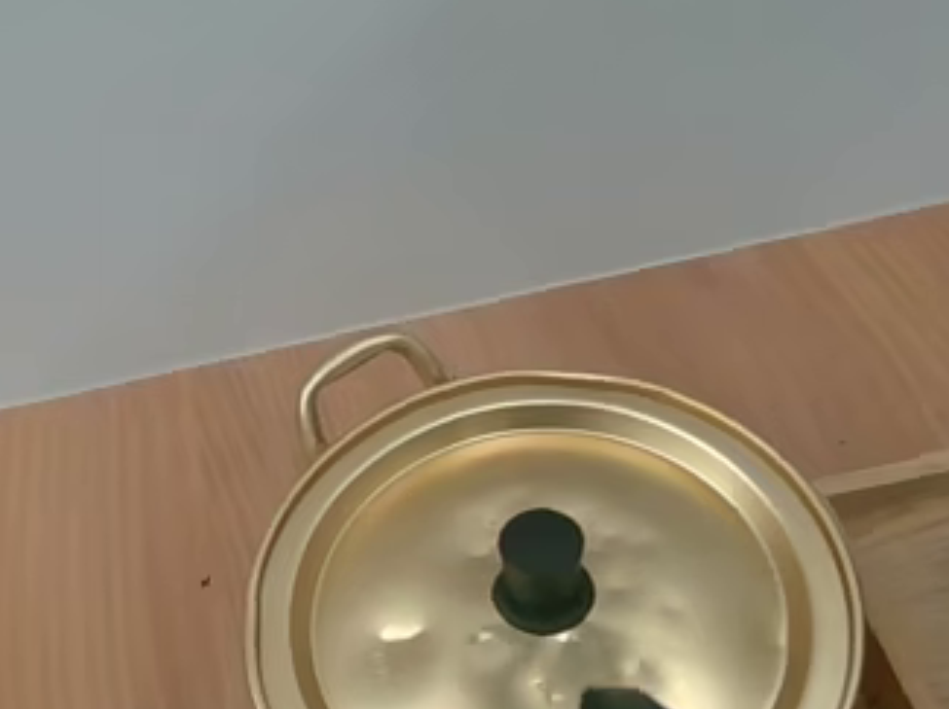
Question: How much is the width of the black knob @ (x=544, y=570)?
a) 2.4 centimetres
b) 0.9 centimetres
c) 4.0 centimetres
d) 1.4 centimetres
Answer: a) 2.4 centimetres

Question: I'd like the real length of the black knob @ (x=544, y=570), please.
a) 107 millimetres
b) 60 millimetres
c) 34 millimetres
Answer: c) 34 millimetres

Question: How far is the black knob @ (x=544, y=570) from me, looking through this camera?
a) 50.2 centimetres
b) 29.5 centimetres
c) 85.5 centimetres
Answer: b) 29.5 centimetres

